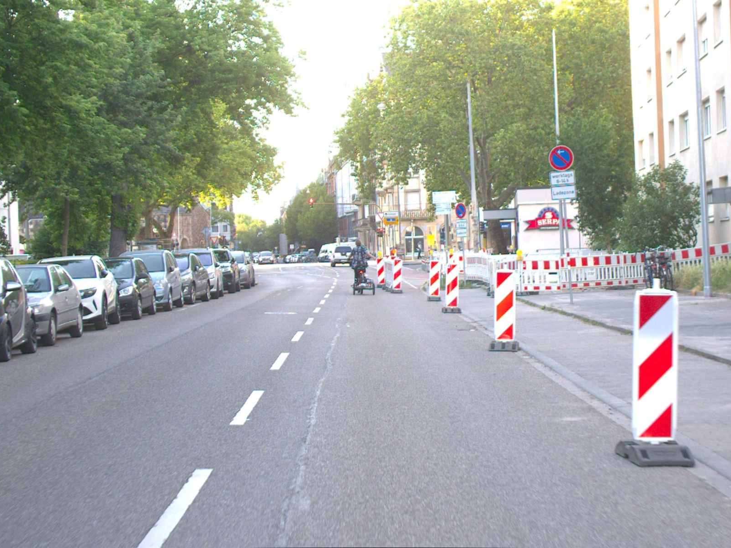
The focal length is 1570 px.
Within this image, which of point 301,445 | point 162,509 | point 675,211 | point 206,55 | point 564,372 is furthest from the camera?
point 206,55

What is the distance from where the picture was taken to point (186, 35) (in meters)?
59.9

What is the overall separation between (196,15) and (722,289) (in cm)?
2930

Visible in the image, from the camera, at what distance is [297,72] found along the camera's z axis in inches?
2446

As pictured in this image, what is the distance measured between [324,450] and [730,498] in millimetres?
3462

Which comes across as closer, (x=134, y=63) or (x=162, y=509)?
(x=162, y=509)

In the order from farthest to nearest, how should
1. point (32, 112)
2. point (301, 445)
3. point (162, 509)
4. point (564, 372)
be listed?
point (32, 112), point (564, 372), point (301, 445), point (162, 509)

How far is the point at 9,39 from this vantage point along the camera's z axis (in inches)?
1500

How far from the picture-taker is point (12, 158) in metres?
39.2

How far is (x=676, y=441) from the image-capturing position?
1096 cm

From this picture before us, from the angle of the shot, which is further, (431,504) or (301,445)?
(301,445)

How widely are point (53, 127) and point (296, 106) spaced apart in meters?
22.9

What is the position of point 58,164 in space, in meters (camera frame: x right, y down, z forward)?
(-8.53, -3.02, 43.57)

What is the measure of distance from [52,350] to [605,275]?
23.8m

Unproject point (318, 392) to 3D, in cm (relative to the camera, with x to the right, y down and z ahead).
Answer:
(-51, 126, 1676)

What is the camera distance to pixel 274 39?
65653 millimetres

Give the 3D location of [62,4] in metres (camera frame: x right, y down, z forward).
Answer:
(-7.43, -6.56, 38.40)

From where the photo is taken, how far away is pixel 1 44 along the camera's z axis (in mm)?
37834

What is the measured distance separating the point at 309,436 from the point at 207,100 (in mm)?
50908

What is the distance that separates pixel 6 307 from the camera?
22.6m

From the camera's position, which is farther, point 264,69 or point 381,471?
point 264,69

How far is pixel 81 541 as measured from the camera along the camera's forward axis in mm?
8232

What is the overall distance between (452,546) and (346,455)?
359 centimetres
